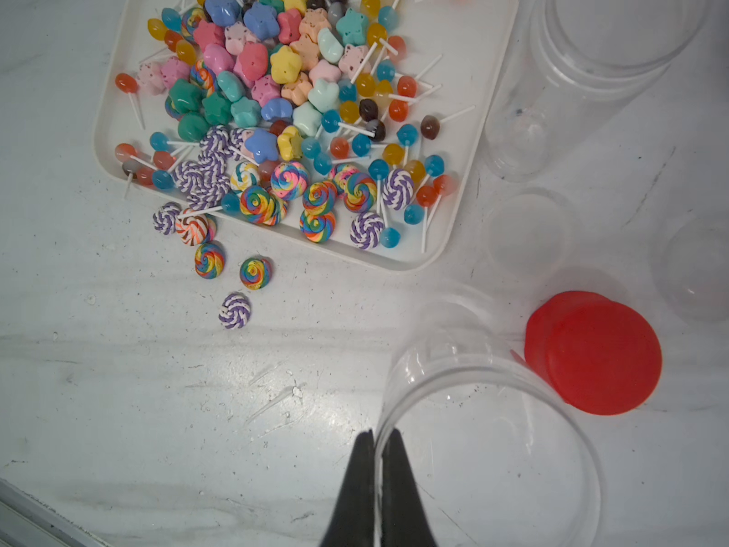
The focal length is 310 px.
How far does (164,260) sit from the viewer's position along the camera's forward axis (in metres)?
0.269

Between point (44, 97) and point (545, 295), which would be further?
point (44, 97)

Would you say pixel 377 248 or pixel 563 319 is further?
pixel 377 248

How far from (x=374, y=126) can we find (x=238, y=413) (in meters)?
0.234

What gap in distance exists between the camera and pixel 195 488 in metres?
0.259

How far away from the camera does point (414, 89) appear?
8.70 inches

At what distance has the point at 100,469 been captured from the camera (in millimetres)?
277

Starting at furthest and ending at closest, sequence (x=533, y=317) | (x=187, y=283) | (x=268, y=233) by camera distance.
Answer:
(x=187, y=283), (x=268, y=233), (x=533, y=317)

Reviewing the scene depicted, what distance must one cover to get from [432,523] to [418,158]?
250mm

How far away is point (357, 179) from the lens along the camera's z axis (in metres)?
0.220

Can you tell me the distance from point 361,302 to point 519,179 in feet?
0.466

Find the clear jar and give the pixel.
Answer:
(474, 367)

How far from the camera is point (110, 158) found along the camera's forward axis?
0.277 m

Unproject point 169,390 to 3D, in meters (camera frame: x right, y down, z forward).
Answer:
(-0.163, 0.092, 0.266)

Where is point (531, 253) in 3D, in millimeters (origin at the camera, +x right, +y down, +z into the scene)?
(119, -13, 212)

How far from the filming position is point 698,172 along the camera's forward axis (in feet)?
0.630

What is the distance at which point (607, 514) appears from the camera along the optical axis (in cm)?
20.0

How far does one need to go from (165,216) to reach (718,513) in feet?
1.468
